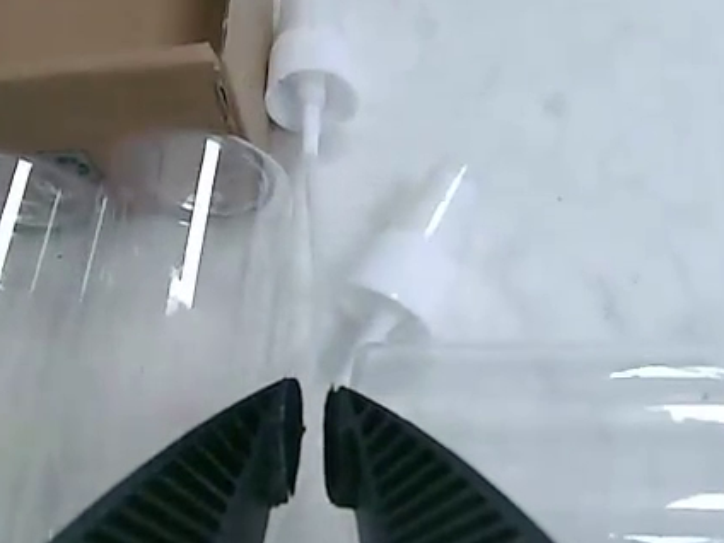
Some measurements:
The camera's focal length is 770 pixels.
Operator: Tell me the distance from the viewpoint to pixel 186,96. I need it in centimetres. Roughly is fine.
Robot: I'd estimate 17 centimetres.
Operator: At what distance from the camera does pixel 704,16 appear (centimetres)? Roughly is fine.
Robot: Estimated at 21 centimetres.
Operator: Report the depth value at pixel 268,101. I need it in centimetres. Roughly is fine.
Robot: Maybe 21 centimetres.
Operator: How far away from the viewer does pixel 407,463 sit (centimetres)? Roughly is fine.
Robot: The depth is 11 centimetres.
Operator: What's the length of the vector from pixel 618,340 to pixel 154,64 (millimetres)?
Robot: About 119 millimetres apart.
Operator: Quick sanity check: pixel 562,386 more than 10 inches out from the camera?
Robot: Nope.
